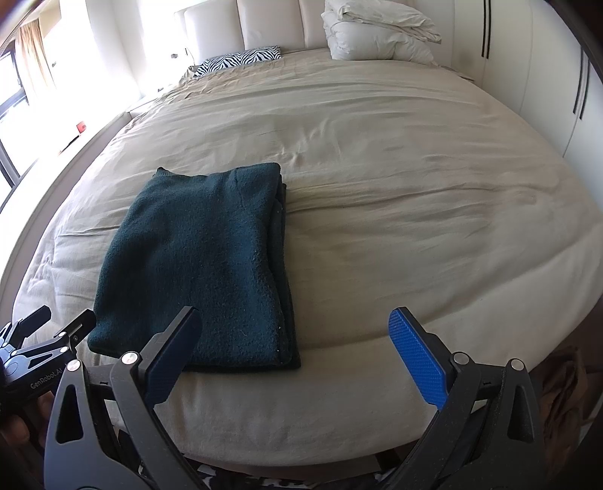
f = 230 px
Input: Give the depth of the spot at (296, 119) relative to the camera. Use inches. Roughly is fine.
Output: around 19 inches
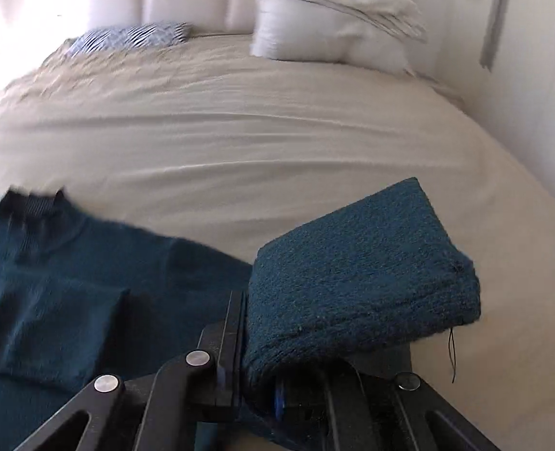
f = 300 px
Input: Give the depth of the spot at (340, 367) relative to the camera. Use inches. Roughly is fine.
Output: around 3 inches
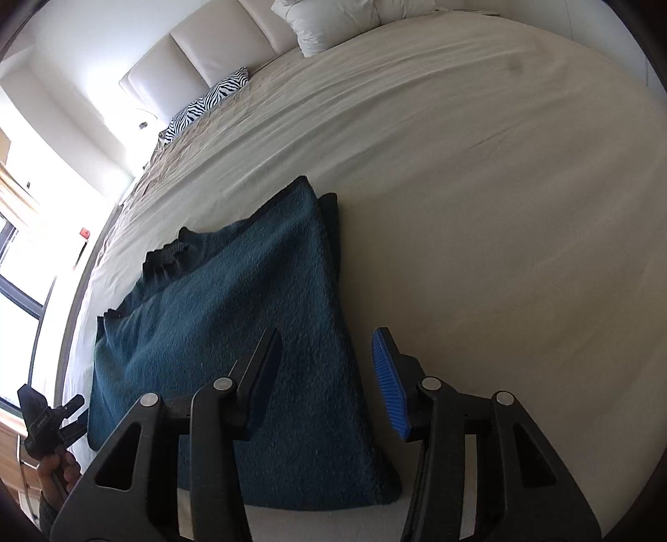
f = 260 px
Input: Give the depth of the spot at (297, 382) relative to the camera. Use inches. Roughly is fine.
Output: around 6 inches
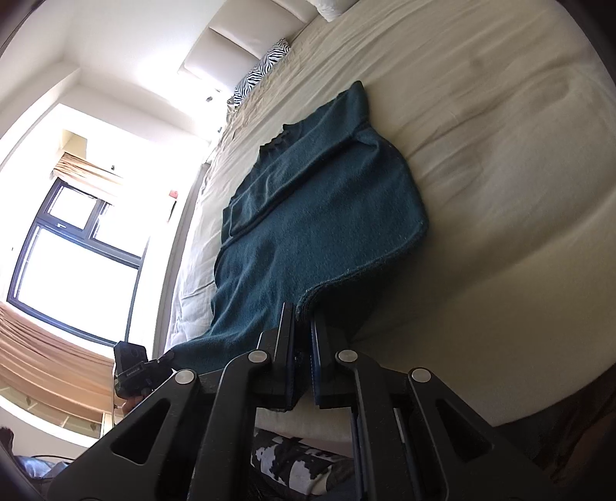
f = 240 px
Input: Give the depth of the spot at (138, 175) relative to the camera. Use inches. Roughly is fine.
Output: around 95 inches
